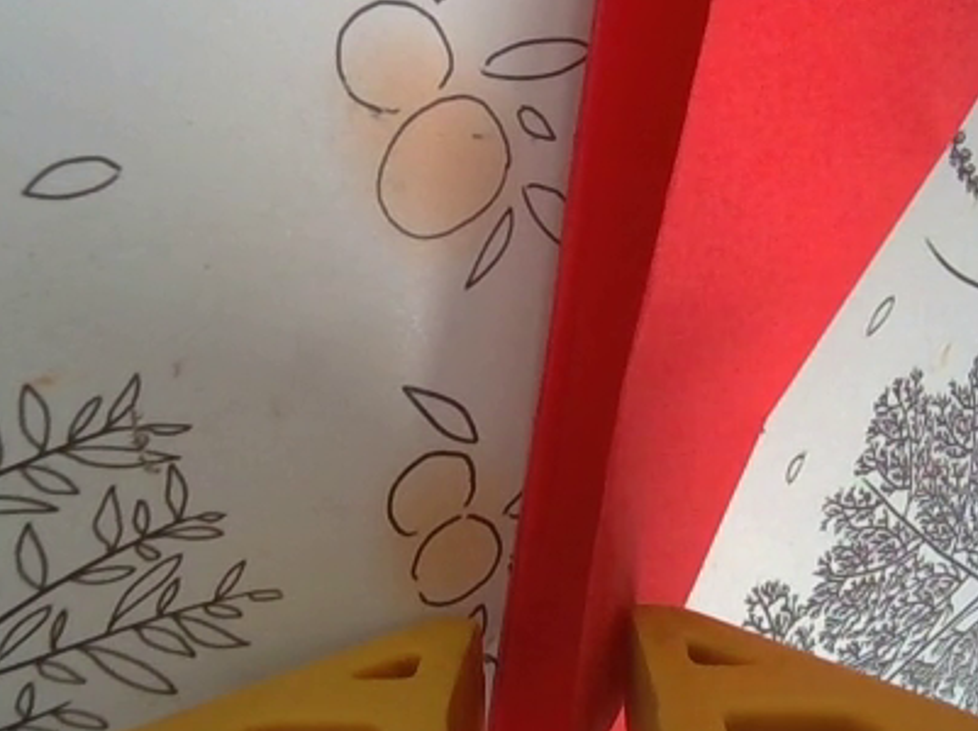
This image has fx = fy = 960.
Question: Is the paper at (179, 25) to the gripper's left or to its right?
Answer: Left.

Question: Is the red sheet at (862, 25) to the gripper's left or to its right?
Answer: Right.

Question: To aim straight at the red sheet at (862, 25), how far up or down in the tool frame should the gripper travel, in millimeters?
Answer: 55 mm up.

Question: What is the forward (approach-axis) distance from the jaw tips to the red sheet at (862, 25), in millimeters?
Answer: 29 mm.

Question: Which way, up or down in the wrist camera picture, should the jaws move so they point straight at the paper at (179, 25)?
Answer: Up.

